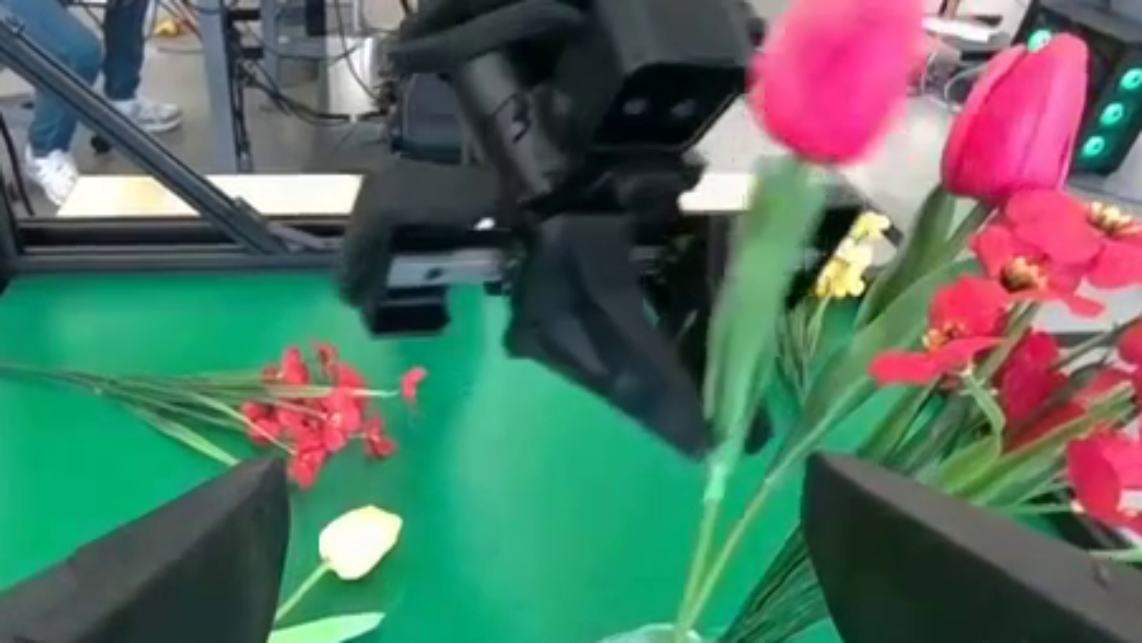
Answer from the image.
Q: I want the one farther from the camera, the thin stem at pixel (x=312, y=580) or the red bloom at pixel (x=971, y=302).
A: The thin stem
Q: Estimate the actual length of the red tulip at pixel (x=1009, y=143).
A: 0.043 m
Q: Please give distance of the red tulip at pixel (x=1009, y=143) from the red bloom at pixel (x=971, y=302).
A: 0.066 m
Q: What distance separates the red tulip at pixel (x=1009, y=143) from the camera?
A: 0.221 m
